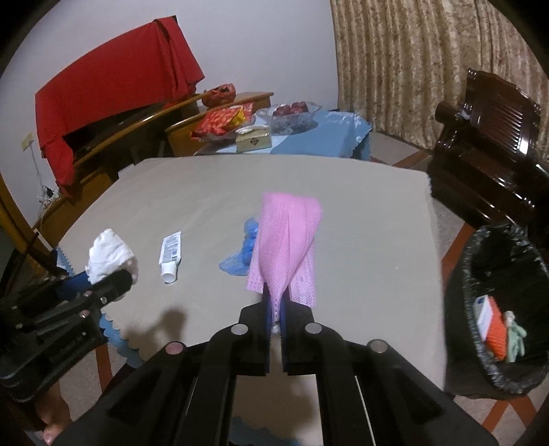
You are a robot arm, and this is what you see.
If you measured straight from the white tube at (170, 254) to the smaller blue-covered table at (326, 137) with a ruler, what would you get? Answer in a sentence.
Between the white tube at (170, 254) and the smaller blue-covered table at (326, 137), the distance is 632 millimeters.
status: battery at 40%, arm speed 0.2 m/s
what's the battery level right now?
the battery is at 40%.
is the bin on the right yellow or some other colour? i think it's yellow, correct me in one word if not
black
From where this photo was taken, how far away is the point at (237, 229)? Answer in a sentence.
The camera sees the point at (237, 229) at a depth of 412 millimeters.
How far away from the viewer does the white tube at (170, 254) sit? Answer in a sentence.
From the viewpoint of this photo, the white tube at (170, 254) is 385 millimeters away.
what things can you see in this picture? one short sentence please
i can see robot grippers, a pink cloth, a crumpled white thing, a white tube, a crumpled blue item, tables, a bin, a dark wooden seat, a red cloth and curtains.
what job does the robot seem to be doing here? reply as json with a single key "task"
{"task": "clearing items off the table, probably into a bin"}
